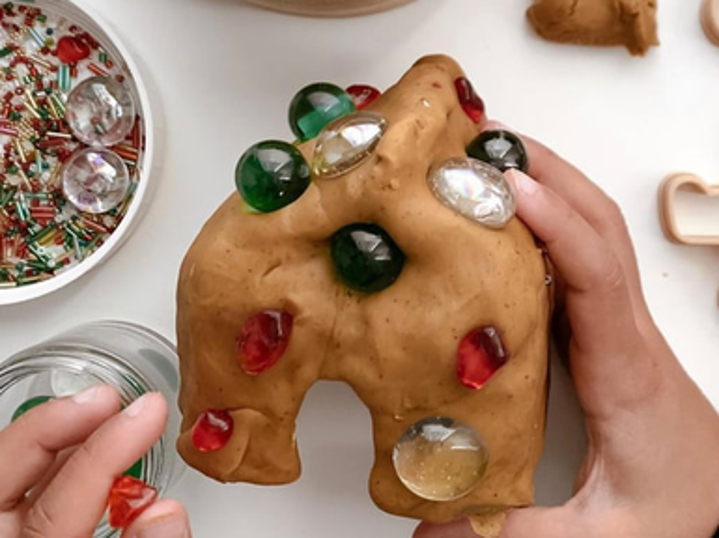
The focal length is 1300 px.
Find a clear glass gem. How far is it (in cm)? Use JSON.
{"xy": [441, 460], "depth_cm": 28.5}
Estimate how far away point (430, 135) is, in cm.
28.7
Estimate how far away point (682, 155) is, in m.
0.377
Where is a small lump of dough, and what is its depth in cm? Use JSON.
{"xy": [592, 2], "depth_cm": 36.4}
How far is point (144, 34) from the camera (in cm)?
37.7
